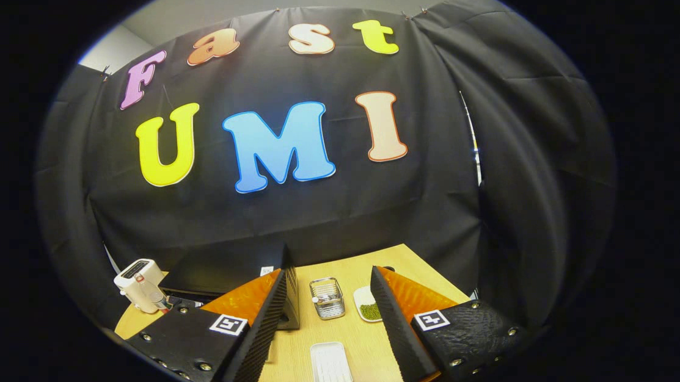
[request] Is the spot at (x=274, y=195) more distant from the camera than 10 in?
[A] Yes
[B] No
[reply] A
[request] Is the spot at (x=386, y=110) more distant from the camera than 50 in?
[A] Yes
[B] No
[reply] B
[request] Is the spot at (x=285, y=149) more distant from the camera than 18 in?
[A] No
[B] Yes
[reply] B
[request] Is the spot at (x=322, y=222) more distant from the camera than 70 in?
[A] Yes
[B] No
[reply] B
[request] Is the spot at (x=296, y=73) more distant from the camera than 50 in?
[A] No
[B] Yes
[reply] A
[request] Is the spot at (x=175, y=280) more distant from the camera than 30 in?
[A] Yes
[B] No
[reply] B
